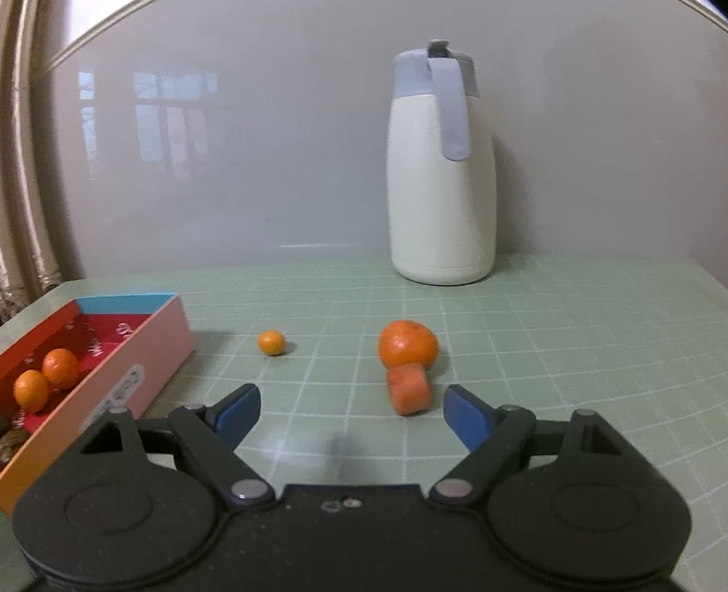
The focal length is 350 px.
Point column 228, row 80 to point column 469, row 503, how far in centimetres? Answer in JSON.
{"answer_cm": 57.7}

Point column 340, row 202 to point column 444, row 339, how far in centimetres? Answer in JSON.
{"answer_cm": 28.7}

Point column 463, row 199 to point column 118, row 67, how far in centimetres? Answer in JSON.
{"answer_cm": 66.2}

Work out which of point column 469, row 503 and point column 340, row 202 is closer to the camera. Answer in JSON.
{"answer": "point column 469, row 503"}

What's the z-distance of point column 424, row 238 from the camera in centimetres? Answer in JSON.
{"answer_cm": 36.8}

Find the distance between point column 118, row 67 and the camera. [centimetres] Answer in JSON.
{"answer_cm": 42.1}

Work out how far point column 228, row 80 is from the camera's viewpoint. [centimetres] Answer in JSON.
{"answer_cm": 43.1}

